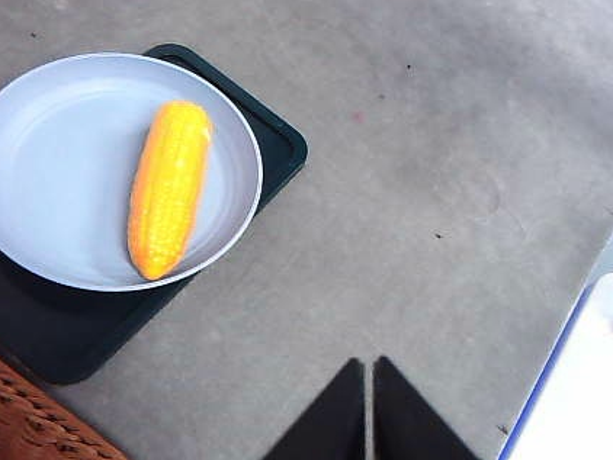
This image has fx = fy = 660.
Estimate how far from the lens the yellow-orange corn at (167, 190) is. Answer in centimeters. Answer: 47 cm
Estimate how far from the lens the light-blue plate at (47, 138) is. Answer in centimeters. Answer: 51 cm
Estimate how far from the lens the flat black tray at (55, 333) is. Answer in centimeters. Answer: 44 cm
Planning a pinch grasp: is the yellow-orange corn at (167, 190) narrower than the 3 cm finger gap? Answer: no
